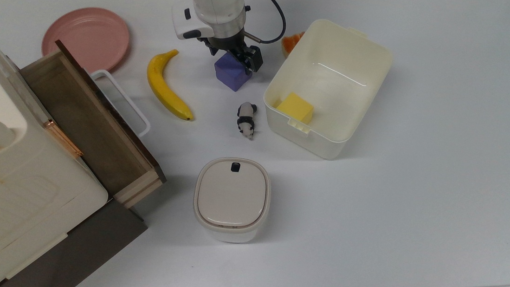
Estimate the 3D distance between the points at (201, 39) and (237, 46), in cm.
11.6
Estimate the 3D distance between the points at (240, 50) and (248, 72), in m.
0.083
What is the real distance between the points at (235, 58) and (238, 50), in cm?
3.0
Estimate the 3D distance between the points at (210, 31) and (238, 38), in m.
0.072
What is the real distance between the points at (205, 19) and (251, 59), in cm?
14.7
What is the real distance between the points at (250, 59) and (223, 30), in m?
0.112
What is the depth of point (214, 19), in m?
0.692
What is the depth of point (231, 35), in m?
0.746
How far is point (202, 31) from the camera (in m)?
0.727
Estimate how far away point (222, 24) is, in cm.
70.4
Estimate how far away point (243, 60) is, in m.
0.853
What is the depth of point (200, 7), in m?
0.678
